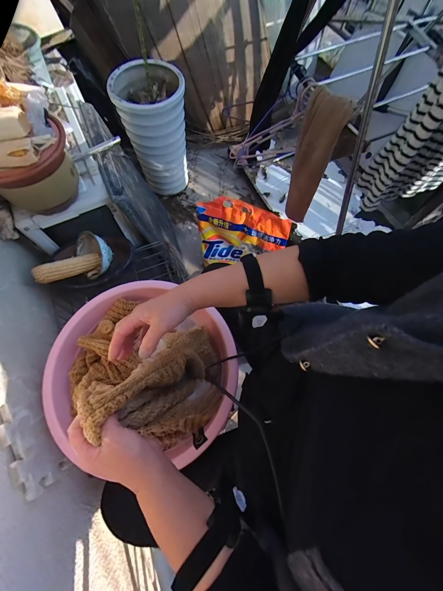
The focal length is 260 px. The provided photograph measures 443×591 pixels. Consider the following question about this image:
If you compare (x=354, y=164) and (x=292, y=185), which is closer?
(x=354, y=164)

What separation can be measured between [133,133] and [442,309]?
1.178m

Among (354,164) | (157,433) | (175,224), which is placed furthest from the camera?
(175,224)

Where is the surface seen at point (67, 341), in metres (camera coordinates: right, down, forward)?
(-0.308, 0.091, 0.512)

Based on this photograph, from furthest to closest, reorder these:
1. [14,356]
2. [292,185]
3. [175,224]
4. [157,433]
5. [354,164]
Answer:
1. [175,224]
2. [292,185]
3. [354,164]
4. [14,356]
5. [157,433]

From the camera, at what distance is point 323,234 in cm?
120.2

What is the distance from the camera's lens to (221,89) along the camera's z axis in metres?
1.233

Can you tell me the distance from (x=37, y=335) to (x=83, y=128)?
567 mm

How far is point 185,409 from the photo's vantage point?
413mm

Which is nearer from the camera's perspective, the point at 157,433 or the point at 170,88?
the point at 157,433

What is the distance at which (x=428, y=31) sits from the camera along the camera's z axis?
0.825 meters

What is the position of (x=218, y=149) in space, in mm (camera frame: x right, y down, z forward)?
(-16, -816, 1437)

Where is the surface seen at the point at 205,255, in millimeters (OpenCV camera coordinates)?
(-65, -165, 1064)

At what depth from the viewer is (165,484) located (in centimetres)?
30.0

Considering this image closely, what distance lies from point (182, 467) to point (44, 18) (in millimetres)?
1207

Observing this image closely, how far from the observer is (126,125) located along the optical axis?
39.71 inches

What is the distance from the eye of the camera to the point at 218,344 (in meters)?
0.537

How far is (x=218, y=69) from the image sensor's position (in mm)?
1173

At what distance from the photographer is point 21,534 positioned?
1.199ft

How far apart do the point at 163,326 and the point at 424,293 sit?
0.949ft

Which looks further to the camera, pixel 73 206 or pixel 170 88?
pixel 170 88

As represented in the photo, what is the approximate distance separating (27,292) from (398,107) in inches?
60.11

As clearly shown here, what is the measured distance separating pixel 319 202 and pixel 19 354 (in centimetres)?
127.9
